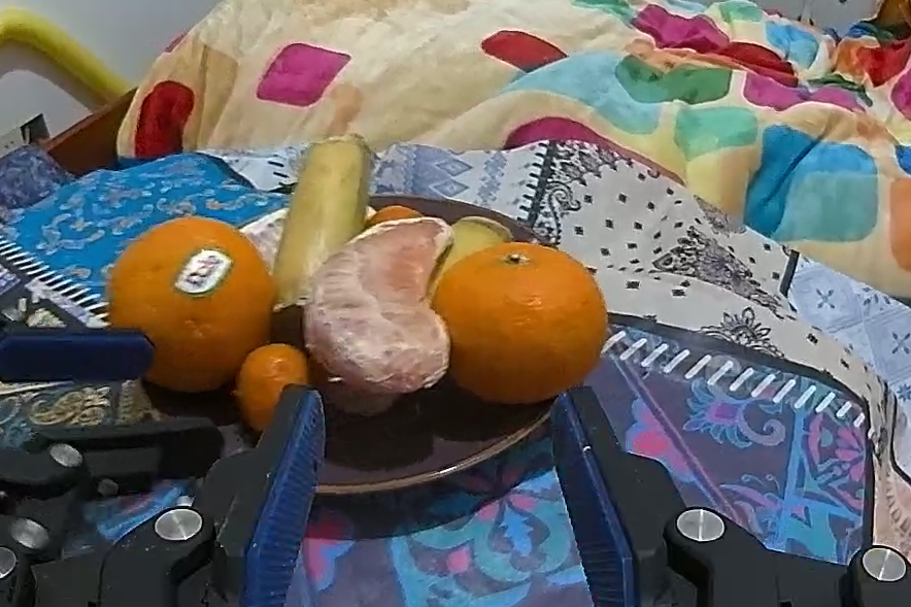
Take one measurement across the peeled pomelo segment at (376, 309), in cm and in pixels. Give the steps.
Actual size ≈ 4.3 cm
Opposite edges: (303, 309), (431, 309)
Apparent size = 431 - 303 = 128 px
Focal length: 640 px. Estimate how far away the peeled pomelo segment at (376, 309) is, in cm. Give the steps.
Depth = focal length · actual size / apparent size = 640 · 4.3 / 128 = 21.5 cm
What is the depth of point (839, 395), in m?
0.231
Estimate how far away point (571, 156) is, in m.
0.444
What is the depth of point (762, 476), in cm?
20.7
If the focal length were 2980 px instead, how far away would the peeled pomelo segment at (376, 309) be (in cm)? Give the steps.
Depth = focal length · actual size / apparent size = 2980 · 4.3 / 128 = 100.1 cm
